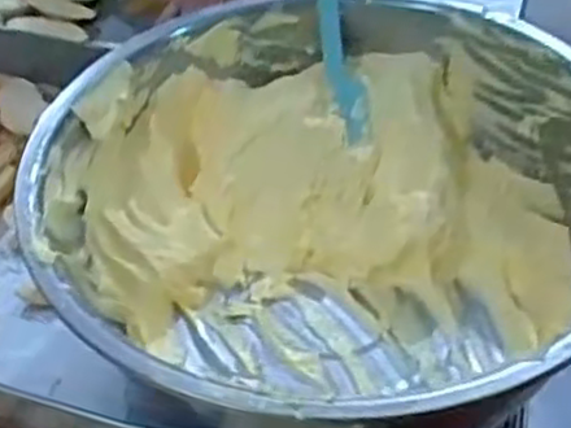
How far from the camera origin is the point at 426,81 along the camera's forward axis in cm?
73.1

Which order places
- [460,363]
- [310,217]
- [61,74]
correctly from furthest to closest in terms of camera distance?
[61,74]
[310,217]
[460,363]

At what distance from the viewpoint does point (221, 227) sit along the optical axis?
0.697m

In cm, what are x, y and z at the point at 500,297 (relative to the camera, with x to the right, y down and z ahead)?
(14.9, 5.9, 66.6)

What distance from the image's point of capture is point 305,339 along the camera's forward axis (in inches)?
25.74

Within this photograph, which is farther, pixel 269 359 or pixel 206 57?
pixel 206 57

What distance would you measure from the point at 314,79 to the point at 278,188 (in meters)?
0.091

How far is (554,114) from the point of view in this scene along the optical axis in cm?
67.5

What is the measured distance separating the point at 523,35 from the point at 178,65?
253 mm

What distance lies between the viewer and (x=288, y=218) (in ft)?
2.312

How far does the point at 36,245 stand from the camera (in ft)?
1.728

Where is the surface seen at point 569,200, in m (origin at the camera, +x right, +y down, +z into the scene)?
(0.194, -0.009, 0.660)

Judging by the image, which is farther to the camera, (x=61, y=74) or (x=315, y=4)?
(x=61, y=74)

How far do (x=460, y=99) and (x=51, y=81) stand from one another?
1.328 ft

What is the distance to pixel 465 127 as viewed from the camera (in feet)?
2.421

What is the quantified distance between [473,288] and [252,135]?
0.196 m

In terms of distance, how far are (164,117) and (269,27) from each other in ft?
0.376

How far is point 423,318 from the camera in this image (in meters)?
0.669

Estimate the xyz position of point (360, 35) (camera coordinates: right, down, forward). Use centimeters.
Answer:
(5.8, -14.1, 74.0)

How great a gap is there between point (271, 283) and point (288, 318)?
31 mm

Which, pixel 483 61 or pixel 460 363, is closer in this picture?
pixel 460 363

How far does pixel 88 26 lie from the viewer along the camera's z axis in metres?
0.967

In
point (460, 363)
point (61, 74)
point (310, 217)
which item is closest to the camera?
point (460, 363)
